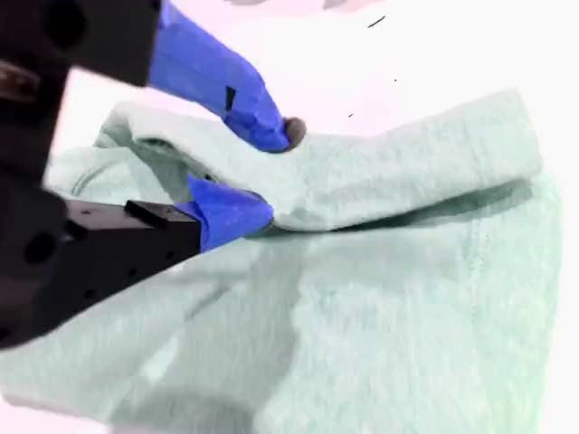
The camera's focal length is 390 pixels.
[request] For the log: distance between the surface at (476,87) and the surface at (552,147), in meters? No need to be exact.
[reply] 0.05 meters
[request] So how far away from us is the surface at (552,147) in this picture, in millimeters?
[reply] 165 millimeters
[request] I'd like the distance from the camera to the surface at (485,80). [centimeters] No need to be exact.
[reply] 19 centimeters
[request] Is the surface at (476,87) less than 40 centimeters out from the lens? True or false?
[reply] true
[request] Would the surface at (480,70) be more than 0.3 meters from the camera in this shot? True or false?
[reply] false
